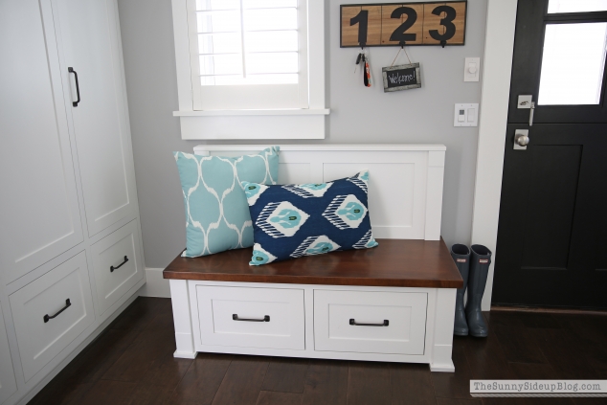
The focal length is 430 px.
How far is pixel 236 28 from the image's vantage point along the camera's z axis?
2111 mm

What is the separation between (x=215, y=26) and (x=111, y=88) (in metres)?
0.60

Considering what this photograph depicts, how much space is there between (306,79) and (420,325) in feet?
4.15

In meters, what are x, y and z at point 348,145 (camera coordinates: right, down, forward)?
(0.22, -0.29, 2.16)

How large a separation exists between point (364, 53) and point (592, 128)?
116cm

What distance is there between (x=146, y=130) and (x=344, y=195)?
3.79 ft

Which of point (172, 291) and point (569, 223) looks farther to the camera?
point (569, 223)

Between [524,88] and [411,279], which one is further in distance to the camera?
[524,88]

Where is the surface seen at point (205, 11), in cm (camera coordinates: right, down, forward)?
(-48, -93, 211)

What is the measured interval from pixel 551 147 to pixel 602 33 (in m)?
0.56

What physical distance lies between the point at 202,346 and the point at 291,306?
18.3 inches

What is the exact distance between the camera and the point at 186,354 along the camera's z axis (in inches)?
76.9

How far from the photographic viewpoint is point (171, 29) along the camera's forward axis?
2.18m

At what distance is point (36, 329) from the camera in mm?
1686

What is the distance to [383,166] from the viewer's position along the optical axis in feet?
7.03

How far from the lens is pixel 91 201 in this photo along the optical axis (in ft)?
6.57

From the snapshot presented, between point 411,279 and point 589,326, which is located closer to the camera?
point 411,279

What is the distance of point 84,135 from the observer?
1.95 metres

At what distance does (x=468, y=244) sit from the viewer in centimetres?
228

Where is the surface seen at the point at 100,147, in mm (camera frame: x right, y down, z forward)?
(-969, -260, 2064)

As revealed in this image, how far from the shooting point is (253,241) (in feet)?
6.74
